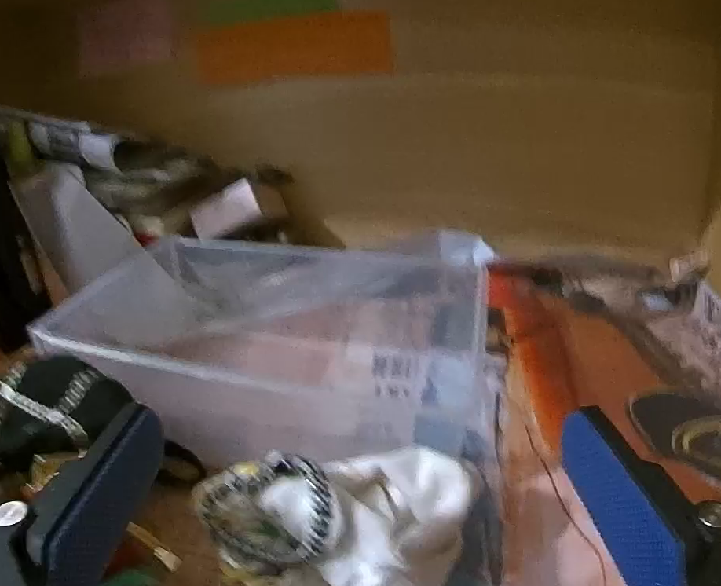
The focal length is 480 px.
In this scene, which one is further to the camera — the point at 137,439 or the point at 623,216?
the point at 623,216

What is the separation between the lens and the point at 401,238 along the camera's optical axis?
1.610 ft

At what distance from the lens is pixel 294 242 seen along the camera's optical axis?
0.469 meters

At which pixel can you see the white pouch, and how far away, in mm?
(396,513), 168 mm

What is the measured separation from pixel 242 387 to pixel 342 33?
348 millimetres

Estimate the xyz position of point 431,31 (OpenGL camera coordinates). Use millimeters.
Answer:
(65, 237, -391)

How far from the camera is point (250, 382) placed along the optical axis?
0.707 ft

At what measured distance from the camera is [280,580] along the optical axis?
0.559 ft

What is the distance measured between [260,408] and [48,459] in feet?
0.362

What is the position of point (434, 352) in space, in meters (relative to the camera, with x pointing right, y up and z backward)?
(0.056, -0.045, -0.364)

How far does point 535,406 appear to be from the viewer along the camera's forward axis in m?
0.299

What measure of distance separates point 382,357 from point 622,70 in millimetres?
334

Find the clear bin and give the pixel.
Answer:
(294,338)

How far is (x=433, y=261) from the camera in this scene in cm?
33.3

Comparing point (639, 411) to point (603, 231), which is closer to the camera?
point (639, 411)

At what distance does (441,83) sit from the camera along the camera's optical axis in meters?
0.413

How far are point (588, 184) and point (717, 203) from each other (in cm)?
13.3

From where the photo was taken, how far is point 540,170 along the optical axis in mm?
425

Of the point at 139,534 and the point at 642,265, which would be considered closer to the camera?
the point at 139,534
